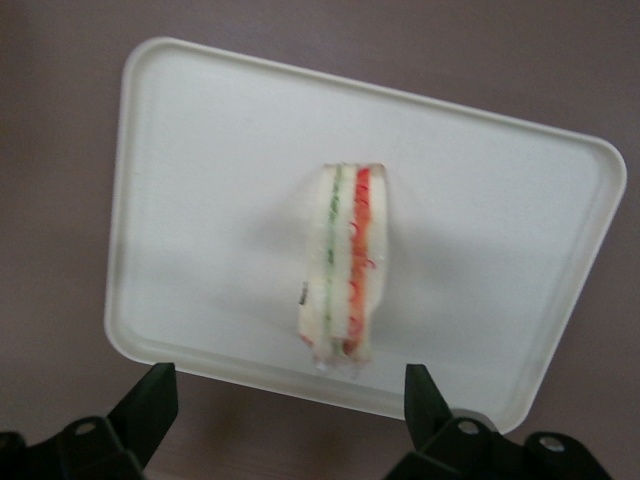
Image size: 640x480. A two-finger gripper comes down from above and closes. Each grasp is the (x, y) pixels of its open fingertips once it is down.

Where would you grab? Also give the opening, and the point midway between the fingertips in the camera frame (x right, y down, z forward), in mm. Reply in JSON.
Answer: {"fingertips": [[292, 263], [399, 275]], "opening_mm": 75, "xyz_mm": [16, 17, 269]}

